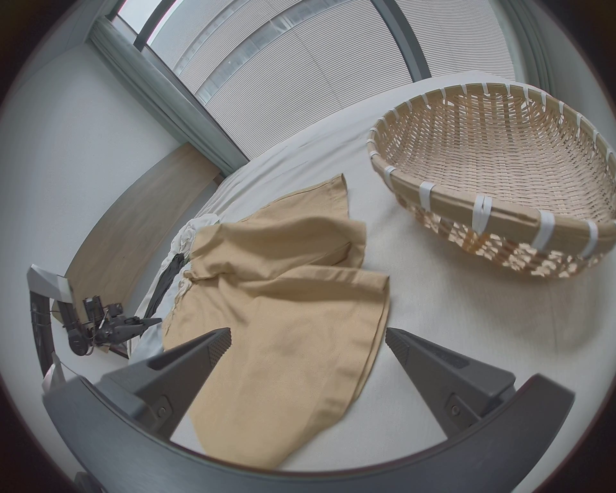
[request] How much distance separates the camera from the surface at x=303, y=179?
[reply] roughly 14.1 in
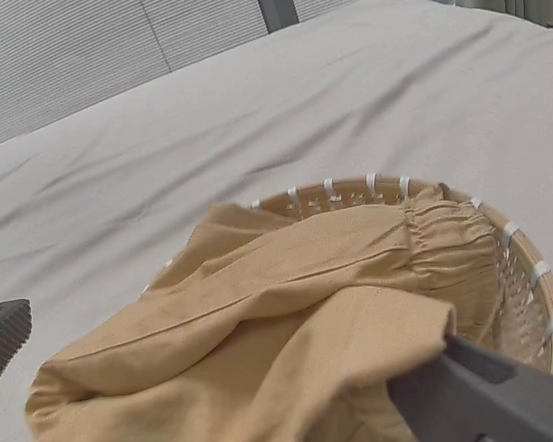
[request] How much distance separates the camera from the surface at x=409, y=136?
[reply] roughly 17.1 in
